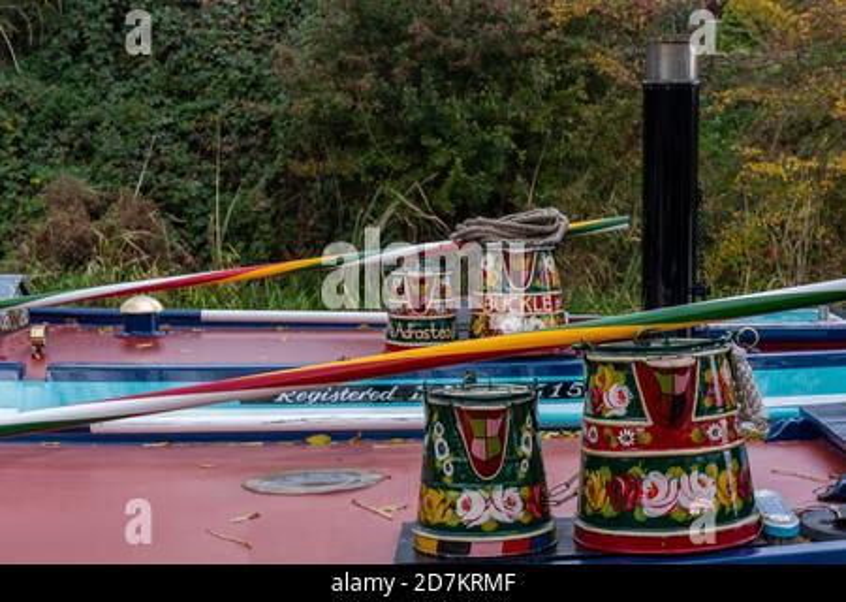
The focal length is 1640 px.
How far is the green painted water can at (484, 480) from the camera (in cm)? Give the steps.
Opposite edges: (484, 383), (484, 557)
Real size ≈ 31.2 cm
Size in the image = 557 - 383 = 174 px
Distance from the camera = focal length · real size / size in the image = 1640 · 31.2 / 174 = 294.1 cm
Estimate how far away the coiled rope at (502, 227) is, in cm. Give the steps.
Opposite edges: (456, 225), (569, 225)
Real size ≈ 32.8 cm
Size in the image = 569 - 456 = 113 px
Distance from the camera = focal length · real size / size in the image = 1640 · 32.8 / 113 = 476.0 cm
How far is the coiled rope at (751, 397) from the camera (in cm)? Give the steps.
Opposite edges: (740, 346), (754, 439)
Real size ≈ 19.1 cm
Size in the image = √((754 - 740)² + (439 - 346)²) = 94 px
Distance from the camera = focal length · real size / size in the image = 1640 · 19.1 / 94 = 333.2 cm
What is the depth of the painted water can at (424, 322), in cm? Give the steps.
Opposite edges: (385, 325), (456, 325)
Real size ≈ 21.5 cm
Size in the image = 456 - 385 = 71 px
Distance from the camera = focal length · real size / size in the image = 1640 · 21.5 / 71 = 496.6 cm
